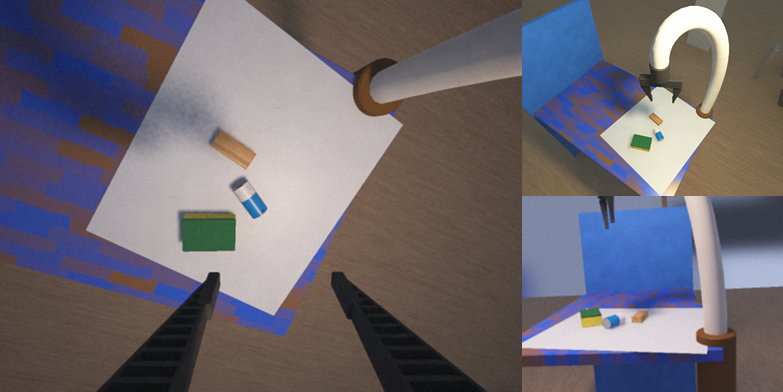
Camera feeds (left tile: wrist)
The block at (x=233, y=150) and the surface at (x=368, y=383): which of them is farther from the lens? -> The surface at (x=368, y=383)
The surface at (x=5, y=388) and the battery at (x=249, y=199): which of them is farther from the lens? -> The surface at (x=5, y=388)
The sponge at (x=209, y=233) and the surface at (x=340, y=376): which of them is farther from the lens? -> The surface at (x=340, y=376)
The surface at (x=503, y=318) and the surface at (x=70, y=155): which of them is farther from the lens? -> The surface at (x=503, y=318)
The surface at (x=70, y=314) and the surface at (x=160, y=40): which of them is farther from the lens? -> The surface at (x=70, y=314)
